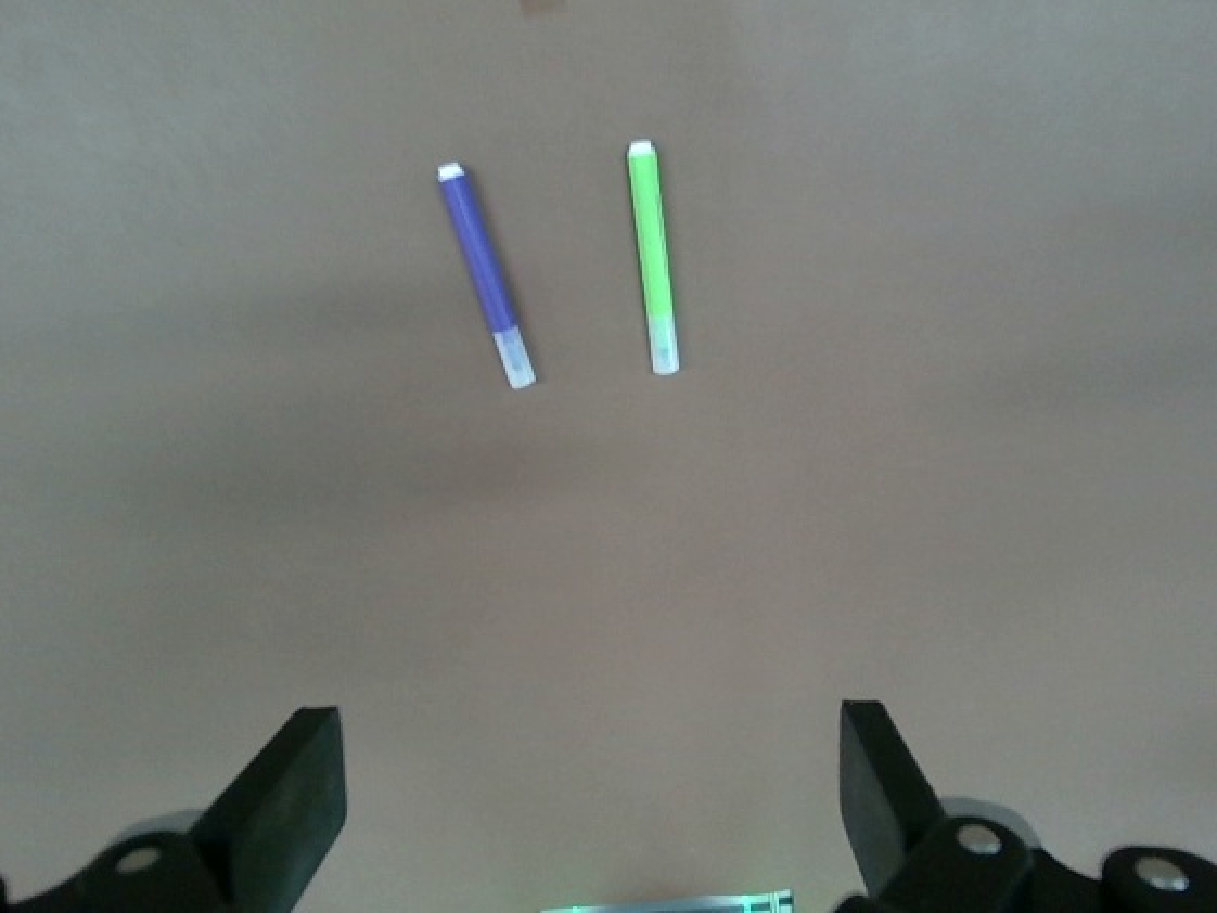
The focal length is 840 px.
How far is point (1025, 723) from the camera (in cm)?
58.8
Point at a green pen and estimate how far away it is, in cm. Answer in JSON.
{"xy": [645, 176], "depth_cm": 46.6}
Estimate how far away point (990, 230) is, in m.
0.48
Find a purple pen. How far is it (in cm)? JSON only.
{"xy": [456, 191], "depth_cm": 46.9}
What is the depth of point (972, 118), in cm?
46.3
